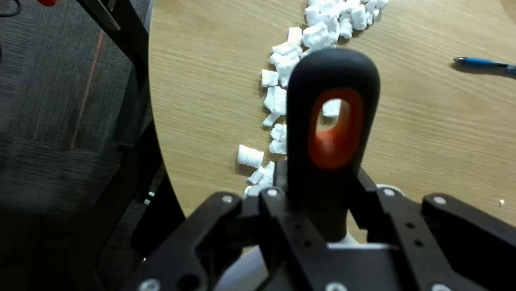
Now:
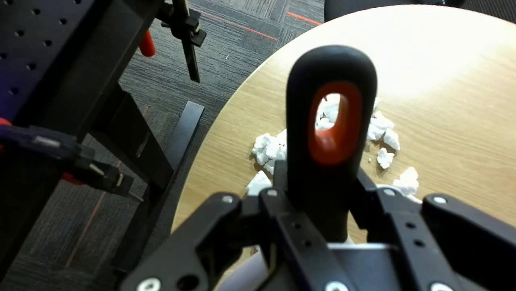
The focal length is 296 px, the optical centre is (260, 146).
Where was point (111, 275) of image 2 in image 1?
[115, 152]
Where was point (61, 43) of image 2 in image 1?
out of view
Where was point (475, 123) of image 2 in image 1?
out of view
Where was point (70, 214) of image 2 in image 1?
[62, 100]
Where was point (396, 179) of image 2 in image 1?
out of view
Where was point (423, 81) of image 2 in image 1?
out of view
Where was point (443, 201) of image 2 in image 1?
on the gripper
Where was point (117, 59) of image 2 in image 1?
out of view
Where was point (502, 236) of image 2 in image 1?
on the gripper
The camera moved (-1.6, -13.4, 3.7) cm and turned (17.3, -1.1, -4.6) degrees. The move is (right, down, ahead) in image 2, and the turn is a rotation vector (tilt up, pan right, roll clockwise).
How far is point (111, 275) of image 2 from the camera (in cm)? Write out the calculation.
Same point in image 1: (115, 152)
Lens distortion: small
With the camera's turn undone = (115, 152) rotated by (-17.3, 1.1, 4.6) degrees = (112, 232)
Disparity in y = 232 − 275 = -43 px
Pixels from centre = 232 − 146 = 86 px
Depth = (focal length × move down − pixels from centre × move ahead) / disparity = (296 × (-13.4) − 86 × 3.7) / (-43) = (-3966.4 − 318.2) / (-43) = -4284.6 / (-43) = 99.6 cm
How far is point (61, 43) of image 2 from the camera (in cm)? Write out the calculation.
Same point in image 1: out of view, so can't triangulate
Depth ≈ 26.9 cm
